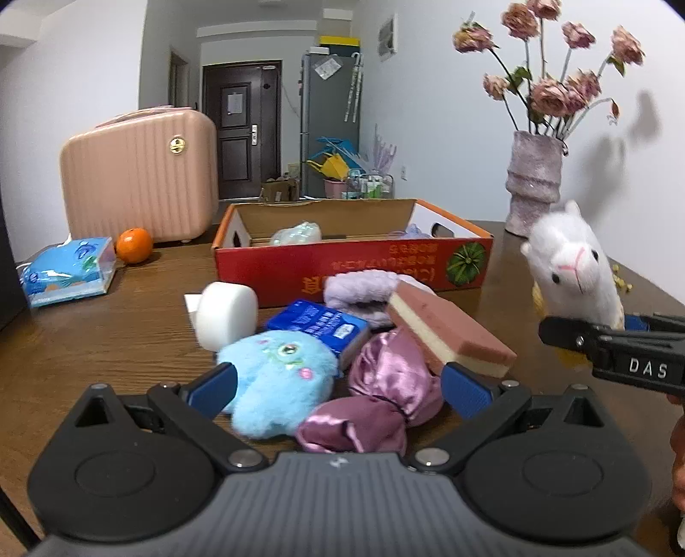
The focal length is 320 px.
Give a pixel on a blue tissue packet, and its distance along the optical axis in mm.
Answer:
(321, 319), 274 mm

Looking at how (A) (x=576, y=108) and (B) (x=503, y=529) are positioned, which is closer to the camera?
(B) (x=503, y=529)

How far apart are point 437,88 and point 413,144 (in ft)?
1.376

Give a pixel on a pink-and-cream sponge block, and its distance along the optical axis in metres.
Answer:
(450,332), 0.198 metres

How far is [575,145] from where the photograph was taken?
0.636m

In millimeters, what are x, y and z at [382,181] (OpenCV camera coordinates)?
(288, -708, 2059)

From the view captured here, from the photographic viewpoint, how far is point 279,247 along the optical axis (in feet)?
1.010

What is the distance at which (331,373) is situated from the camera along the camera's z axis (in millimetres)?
211

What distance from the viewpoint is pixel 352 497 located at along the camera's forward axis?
48mm

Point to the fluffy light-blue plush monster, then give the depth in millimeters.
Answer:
(278, 377), 193 millimeters

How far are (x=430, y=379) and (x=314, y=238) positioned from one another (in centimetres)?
26.6

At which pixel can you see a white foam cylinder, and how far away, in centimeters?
(225,315), 23.3 centimeters

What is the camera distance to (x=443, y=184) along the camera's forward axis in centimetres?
146.9

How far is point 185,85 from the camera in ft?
10.166

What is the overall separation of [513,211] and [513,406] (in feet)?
2.317

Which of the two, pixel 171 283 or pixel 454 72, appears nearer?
pixel 171 283

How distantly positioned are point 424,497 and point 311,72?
323.0 centimetres

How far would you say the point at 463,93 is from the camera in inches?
45.43

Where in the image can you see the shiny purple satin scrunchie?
(381,399)

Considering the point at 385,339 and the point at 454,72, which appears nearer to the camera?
the point at 385,339

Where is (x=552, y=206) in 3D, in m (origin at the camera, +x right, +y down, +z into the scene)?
(0.631, -0.239, 0.779)

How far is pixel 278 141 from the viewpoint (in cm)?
434.9
